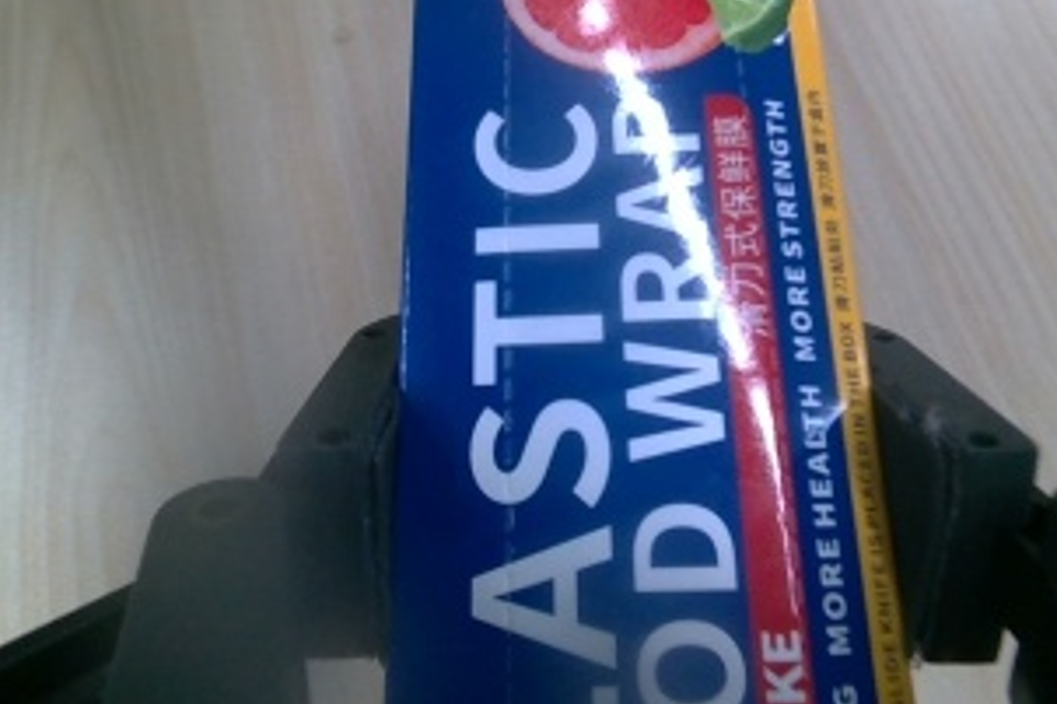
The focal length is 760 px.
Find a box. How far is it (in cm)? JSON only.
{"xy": [642, 562], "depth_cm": 6.4}
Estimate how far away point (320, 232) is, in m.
0.202
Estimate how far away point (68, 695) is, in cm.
6.0
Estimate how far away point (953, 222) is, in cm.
20.5
